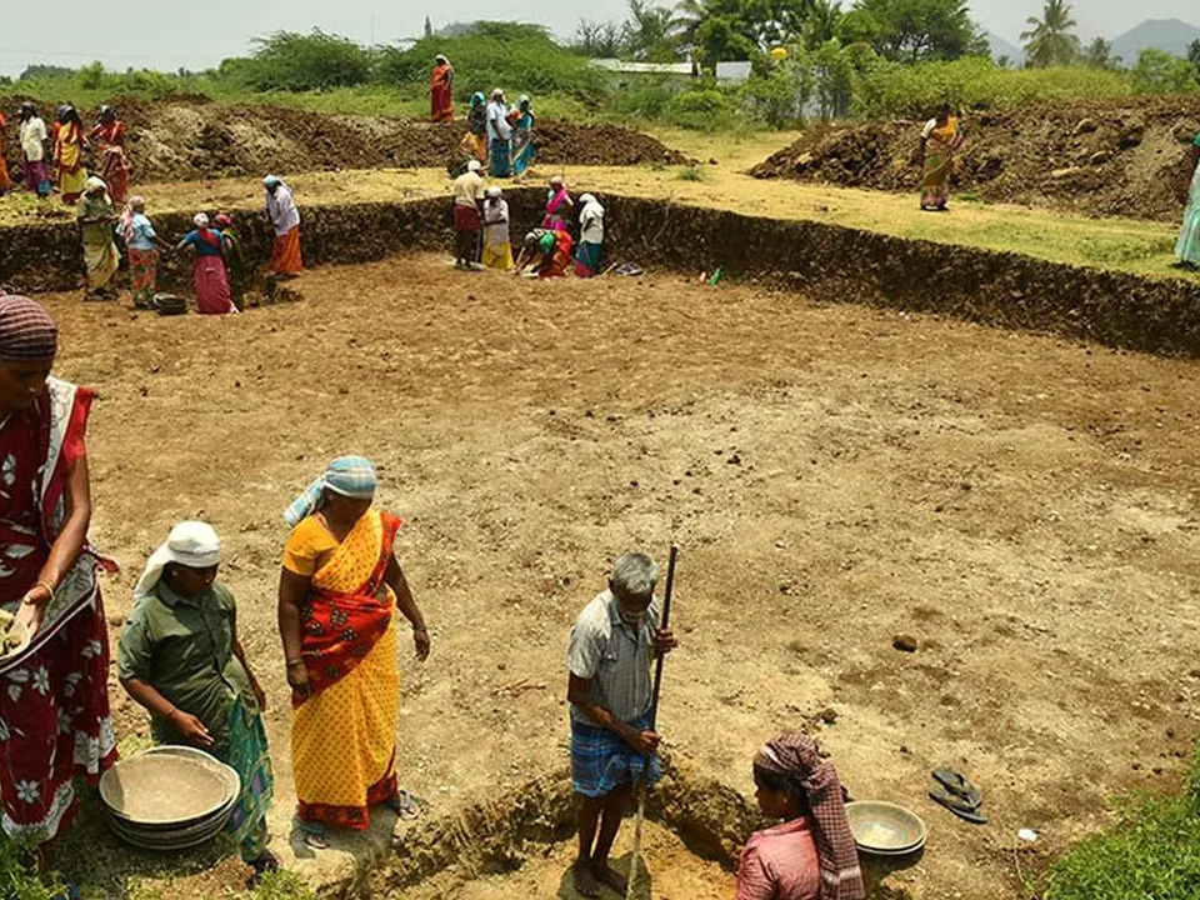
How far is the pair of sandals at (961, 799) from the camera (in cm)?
512.9
